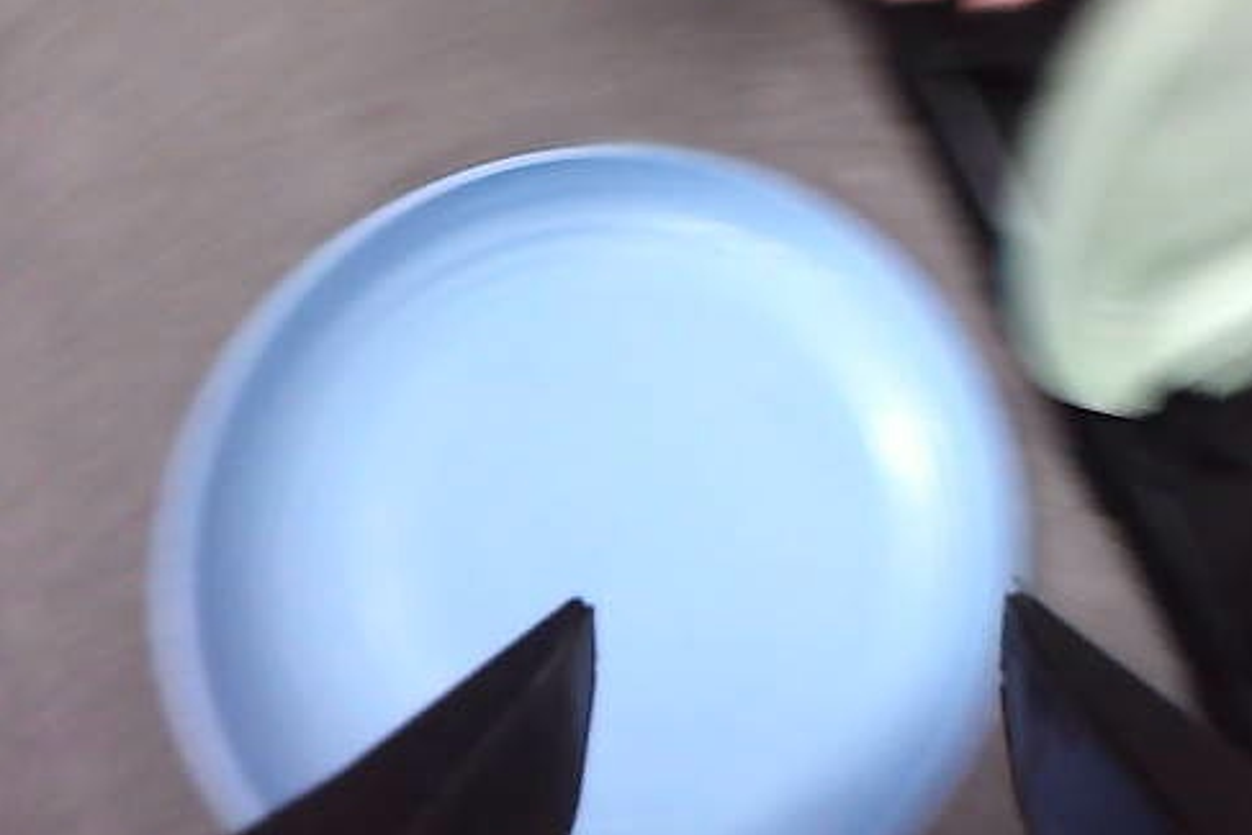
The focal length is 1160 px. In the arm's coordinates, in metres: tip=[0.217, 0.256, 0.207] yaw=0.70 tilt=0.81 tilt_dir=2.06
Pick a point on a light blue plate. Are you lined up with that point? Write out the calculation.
Light blue plate: at (641, 381)
Spot straight below the gripper: (639, 768)
Gap right in the image ~ -0.007 m
Gap up in the image ~ 0.096 m
Image right, in the arm's axes = (cos(yaw), sin(yaw)) = (cos(0.70), sin(0.70)) = (0.765, 0.644)
Image up, in the arm's axes = (-sin(yaw), cos(yaw)) = (-0.644, 0.765)
Move = gap right * image right + gap up * image up = -0.007 * (0.765, 0.644) + 0.096 * (-0.644, 0.765) = (-0.067, 0.069) m
New position = tip + move = (0.217, 0.256) + (-0.067, 0.069) = (0.150, 0.325) m
Length of the move = sqrt((-0.067)**2 + 0.069**2) = 0.096 m
Lined up (within 0.02 m)? 0.096 >= 0.02, so no
